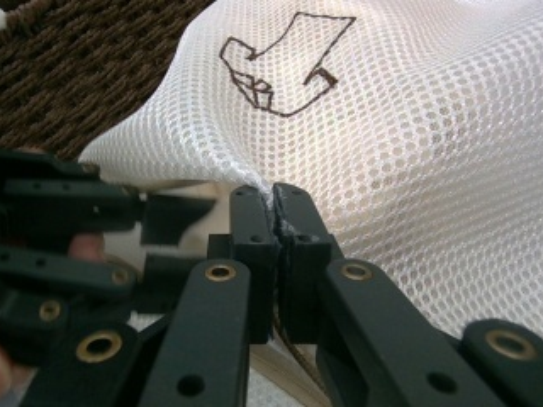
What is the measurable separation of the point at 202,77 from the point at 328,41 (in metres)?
0.06

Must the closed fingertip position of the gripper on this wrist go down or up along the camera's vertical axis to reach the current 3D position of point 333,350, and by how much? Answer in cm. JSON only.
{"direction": "down", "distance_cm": 2.3}

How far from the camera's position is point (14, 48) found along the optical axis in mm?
206

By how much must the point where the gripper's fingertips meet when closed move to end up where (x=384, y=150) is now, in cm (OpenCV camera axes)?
(3.6, -2.4, 0.9)

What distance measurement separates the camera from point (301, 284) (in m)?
0.08

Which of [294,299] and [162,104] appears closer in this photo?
[294,299]

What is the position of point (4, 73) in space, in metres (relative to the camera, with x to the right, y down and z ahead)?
(-0.158, -0.077, 0.205)

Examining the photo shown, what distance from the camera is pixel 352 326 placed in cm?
6.2

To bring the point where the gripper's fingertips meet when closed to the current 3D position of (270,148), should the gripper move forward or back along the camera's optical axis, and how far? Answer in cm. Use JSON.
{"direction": "forward", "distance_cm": 3.3}

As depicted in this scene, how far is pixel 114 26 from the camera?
0.825ft

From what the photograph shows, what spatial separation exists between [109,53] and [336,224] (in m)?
0.22

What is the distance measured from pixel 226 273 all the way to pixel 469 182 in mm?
99

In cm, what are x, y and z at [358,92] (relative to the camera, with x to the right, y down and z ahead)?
(3.4, -4.4, 14.9)

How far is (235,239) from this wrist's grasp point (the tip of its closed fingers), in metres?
0.03

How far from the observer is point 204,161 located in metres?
0.12

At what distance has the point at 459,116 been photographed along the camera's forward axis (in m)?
0.12

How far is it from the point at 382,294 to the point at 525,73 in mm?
114

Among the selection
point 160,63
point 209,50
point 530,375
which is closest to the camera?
point 530,375

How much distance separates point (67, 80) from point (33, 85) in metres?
0.02

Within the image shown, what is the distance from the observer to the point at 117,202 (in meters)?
0.13

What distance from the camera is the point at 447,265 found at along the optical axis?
0.13 metres

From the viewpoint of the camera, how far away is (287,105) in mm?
161

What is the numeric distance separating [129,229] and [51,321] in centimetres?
4.6

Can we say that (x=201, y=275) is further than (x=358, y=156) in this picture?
No

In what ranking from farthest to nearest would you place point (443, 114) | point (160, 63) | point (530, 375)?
point (160, 63) → point (443, 114) → point (530, 375)

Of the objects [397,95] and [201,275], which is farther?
[397,95]

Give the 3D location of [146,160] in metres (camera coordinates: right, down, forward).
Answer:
(-0.047, -0.016, 0.135)
